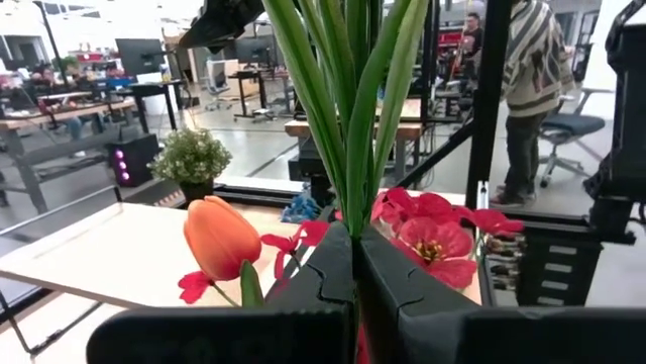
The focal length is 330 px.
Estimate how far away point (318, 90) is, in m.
0.096
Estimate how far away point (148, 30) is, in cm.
423.6
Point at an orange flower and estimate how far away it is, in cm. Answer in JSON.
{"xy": [223, 239], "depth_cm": 15.4}
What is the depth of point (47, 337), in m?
0.486
